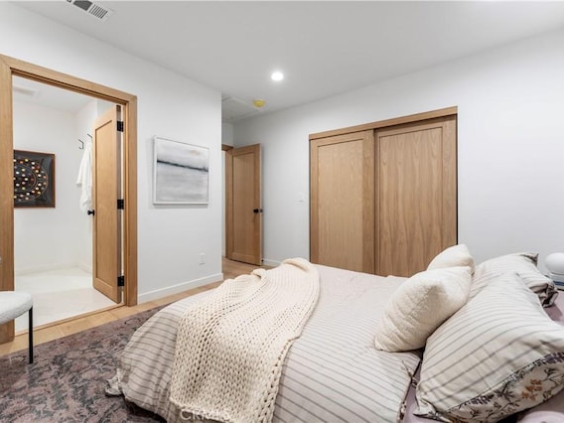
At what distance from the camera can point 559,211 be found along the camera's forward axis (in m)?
2.47

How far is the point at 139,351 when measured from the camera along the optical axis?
1.33 metres

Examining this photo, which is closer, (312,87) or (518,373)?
(518,373)

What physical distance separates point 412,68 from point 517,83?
96 centimetres

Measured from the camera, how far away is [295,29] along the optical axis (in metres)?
2.32

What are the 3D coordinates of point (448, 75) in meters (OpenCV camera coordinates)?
(1.77, -1.45, 2.99)

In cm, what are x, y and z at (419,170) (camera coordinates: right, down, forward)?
(159, -48, 323)

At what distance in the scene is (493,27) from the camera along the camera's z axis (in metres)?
2.40

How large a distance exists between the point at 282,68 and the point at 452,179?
2208 mm

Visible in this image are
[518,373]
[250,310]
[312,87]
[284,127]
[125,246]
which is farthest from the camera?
[284,127]

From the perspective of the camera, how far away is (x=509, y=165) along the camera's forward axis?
2.68 m

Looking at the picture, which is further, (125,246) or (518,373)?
(125,246)

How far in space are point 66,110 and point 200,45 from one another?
3.05m

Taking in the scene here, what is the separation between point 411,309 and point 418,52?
2.76 m

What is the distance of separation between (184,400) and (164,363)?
8.9 inches

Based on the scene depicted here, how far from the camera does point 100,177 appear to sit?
305cm

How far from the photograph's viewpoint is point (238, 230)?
16.4 feet

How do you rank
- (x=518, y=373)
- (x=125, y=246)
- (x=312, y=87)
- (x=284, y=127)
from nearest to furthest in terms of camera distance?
(x=518, y=373)
(x=125, y=246)
(x=312, y=87)
(x=284, y=127)

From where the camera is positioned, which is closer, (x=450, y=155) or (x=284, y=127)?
(x=450, y=155)

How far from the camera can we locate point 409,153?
3.31m

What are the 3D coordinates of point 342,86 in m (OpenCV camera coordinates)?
(0.77, -1.61, 3.54)

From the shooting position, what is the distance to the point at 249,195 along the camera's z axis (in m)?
4.75

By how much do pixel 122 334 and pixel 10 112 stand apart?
191 centimetres
